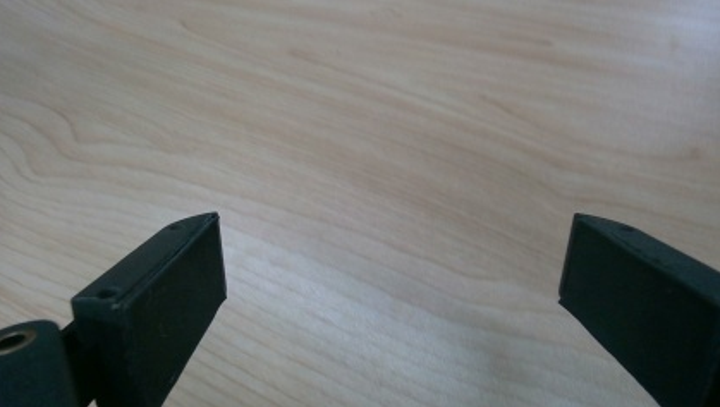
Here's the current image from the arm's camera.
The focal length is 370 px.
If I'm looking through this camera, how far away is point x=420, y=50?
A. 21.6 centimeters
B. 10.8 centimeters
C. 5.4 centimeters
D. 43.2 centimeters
A

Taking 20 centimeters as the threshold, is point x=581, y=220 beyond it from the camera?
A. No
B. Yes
A

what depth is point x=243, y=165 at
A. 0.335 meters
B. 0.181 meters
B

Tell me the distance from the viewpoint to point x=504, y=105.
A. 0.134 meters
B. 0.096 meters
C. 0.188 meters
C

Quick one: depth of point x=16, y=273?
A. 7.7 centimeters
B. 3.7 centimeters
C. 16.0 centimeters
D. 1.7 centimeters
C

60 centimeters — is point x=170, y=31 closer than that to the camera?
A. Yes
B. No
A

